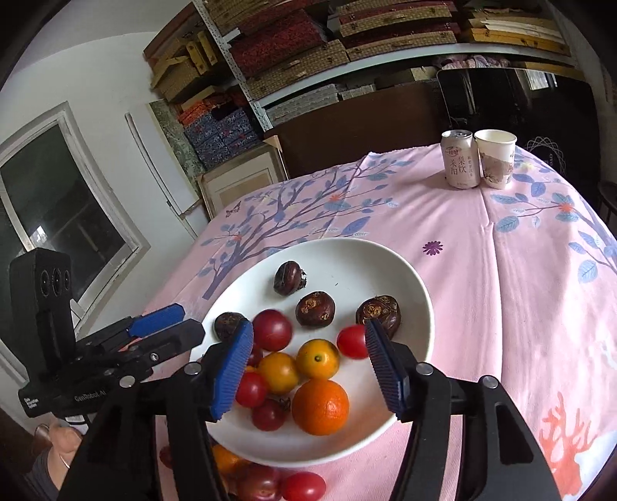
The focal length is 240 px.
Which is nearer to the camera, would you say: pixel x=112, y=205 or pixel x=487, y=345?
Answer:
pixel x=487, y=345
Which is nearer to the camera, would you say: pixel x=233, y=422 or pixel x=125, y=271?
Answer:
pixel x=233, y=422
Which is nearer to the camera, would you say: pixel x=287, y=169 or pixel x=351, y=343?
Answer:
pixel x=351, y=343
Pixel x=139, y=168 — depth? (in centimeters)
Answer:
108.5
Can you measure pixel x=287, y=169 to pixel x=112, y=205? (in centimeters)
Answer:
107.5
